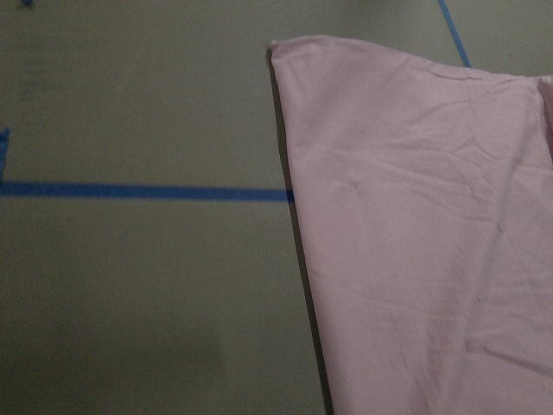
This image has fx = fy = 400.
The range from the camera to the point at column 270, row 37 is 344 mm.
Looking through the camera, the point at column 75, row 288 is about 221 mm away.
Out of the point at column 457, row 163 and the point at column 219, row 248, closest to the camera is the point at column 219, row 248.
The point at column 75, row 288 and the point at column 457, row 163 are 307 mm apart.
Between the point at column 526, row 138 and the point at column 193, row 174, the distance is 327 mm.
